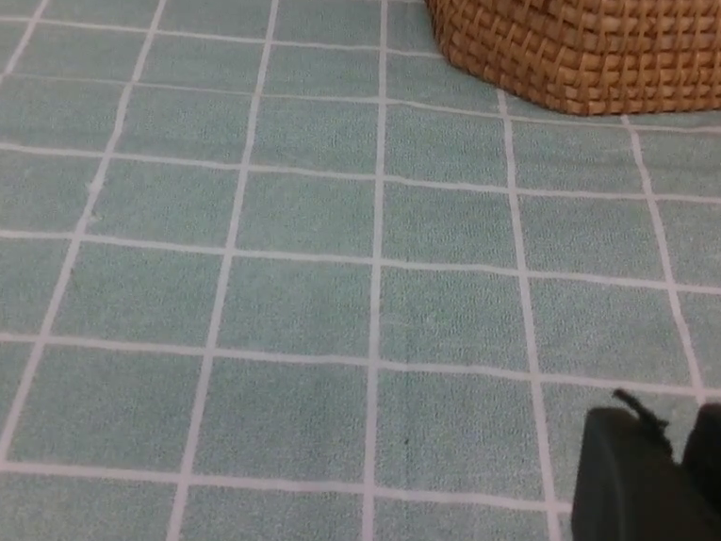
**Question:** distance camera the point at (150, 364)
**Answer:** about 23.8cm

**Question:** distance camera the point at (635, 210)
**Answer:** about 29.7cm

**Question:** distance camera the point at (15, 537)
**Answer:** about 20.3cm

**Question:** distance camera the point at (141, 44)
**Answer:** about 33.6cm

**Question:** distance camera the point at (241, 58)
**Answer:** about 33.6cm

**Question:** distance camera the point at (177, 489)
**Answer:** about 21.5cm

